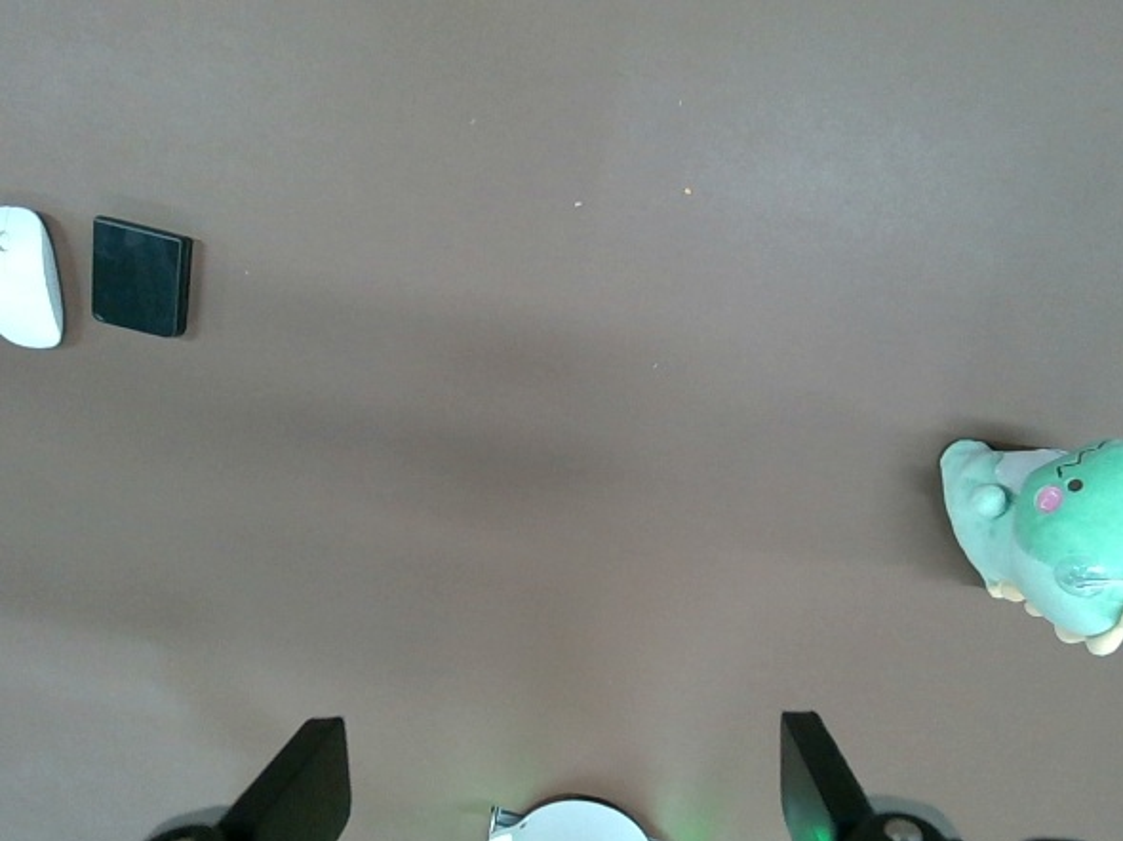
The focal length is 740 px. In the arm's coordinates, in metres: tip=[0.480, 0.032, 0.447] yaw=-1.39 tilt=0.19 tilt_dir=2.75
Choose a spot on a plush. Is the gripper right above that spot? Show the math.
Plush: at (1089, 533)
Going straight down, the gripper lands at: (650, 382)
Error right in the picture ≈ 0.268 m
Error up in the picture ≈ -0.060 m
Picture right, in the arm's axes = (cos(yaw), sin(yaw)) = (cos(-1.39), sin(-1.39)) = (0.180, -0.984)
Picture up, in the arm's axes = (-sin(yaw), cos(yaw)) = (0.984, 0.180)
Move = error right × picture right + error up × picture up = 0.268 × (0.180, -0.984) + (-0.060) × (0.984, 0.180) = (-0.011, -0.275) m
Goal = tip + move = (0.480, 0.032) + (-0.011, -0.275) = (0.469, -0.243) m
Distance to move = √((-0.011)² + (-0.275)²) = 0.275 m
Lined up (within 0.02 m)? 0.275 ≥ 0.02, so no
